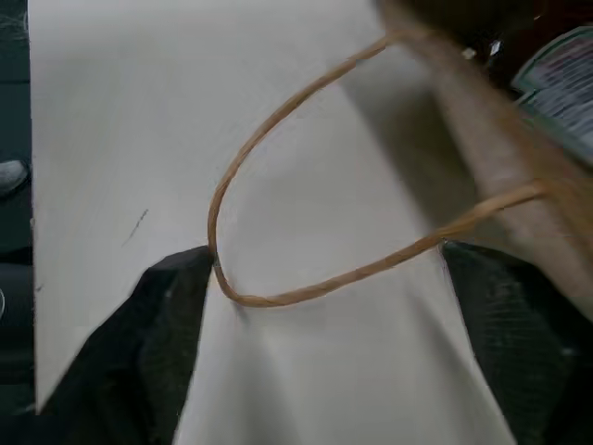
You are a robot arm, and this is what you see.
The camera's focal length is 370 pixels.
What's the 3D distance the spot at [36, 325] to the spot at [327, 426]? Answer: Roughly 4.4 inches in a straight line.
I'm checking: the spot at [85, 301] further than 3 inches from the camera? (Y/N) Answer: Y
Would you say the spot at [276, 262] sits under 9 inches away from the camera? (Y/N) Answer: Y
What is the distance between the camera and the spot at [327, 426]? Answer: 4.7 inches or so.
